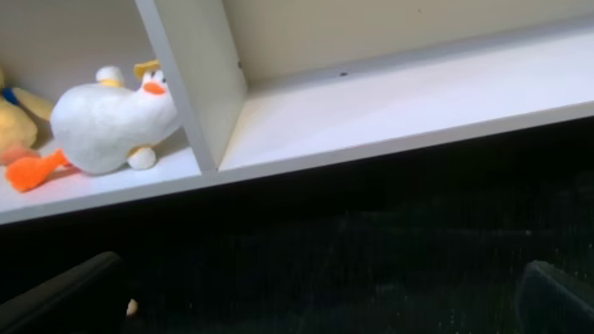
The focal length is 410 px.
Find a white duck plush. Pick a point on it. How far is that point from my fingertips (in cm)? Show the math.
Where the fingertips would meet: pixel (324, 263), depth ≈ 9.9 cm
White duck plush: pixel (114, 121), depth ≈ 33.3 cm
Ahead = object depth − fingertip depth = 33.3 − 9.9 = 23.4 cm
Right of the fingertips ≈ -16.9 cm
Down from the fingertips ≈ -4.3 cm
Distance = √(ahead² + right² + down²) = √(23.4² + (-16.9)² + (-4.3)²) = 29.2 cm
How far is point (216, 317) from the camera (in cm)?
31.1
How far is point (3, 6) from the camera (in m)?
0.423
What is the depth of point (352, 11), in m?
0.456
